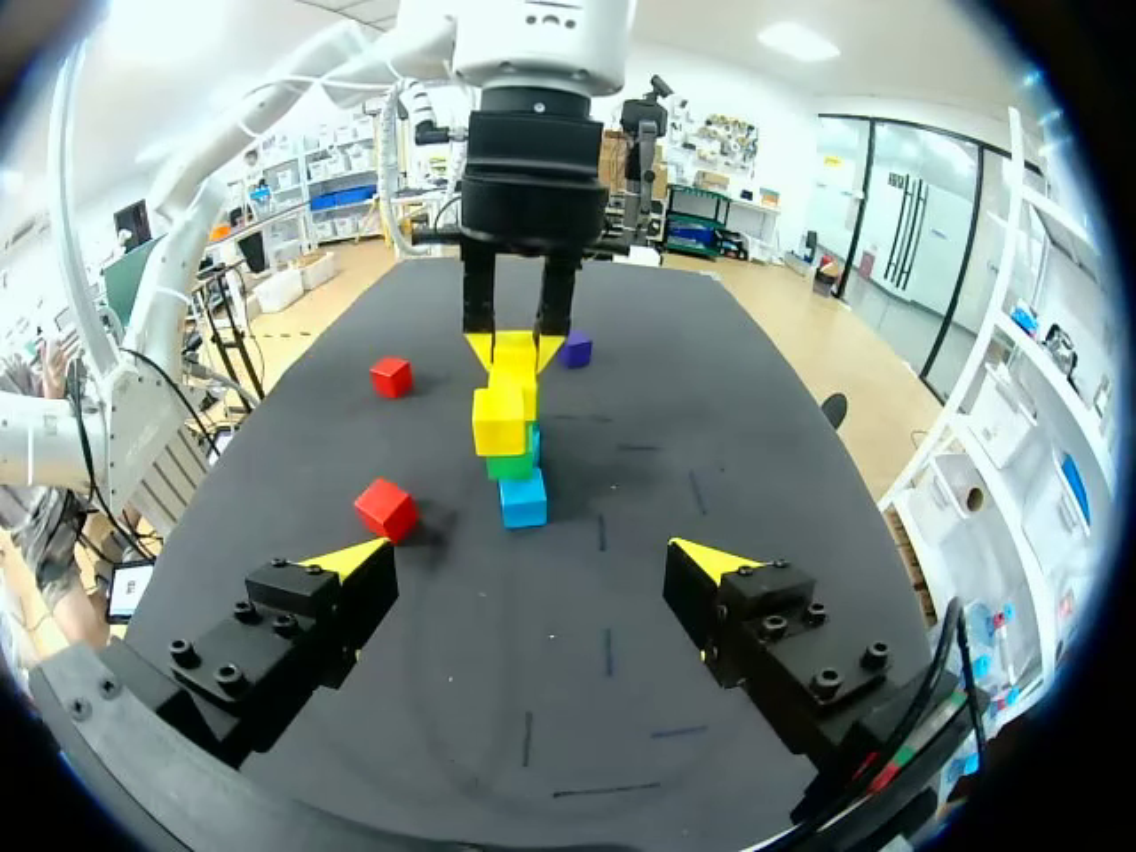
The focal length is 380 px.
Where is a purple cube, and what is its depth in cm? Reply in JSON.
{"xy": [577, 347], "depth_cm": 40.1}
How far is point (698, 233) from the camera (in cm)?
359.9
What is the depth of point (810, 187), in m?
3.44
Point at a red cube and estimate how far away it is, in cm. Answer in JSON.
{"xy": [384, 506], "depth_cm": 22.9}
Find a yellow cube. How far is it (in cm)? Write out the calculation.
Position in the image: (499, 407)
Edge pixels: (497, 388), (501, 455)
Apparent size = √((501 − 497)² + (455 − 388)²) = 67 px
Actual size ≈ 4.1 cm
Depth = focal length × actual size ÷ apparent size = 380 × 4.1 ÷ 67 = 23.3 cm
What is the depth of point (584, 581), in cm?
22.7
